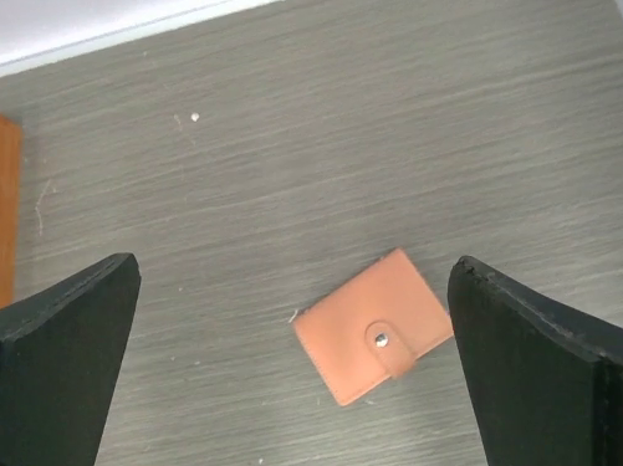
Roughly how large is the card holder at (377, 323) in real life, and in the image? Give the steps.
Actual size ≈ 10.3 cm
Edges: (318, 367), (430, 290)
Size in the image = √((430 - 318)² + (367 - 290)²) = 136 px
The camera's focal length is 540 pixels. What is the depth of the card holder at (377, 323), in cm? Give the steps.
Distance = focal length · actual size / size in the image = 540 · 10.3 / 136 = 40.9 cm
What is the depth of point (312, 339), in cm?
40.9
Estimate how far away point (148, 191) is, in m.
0.49
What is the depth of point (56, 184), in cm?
51.6
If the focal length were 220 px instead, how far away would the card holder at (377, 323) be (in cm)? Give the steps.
Distance = focal length · actual size / size in the image = 220 · 10.3 / 136 = 16.7 cm
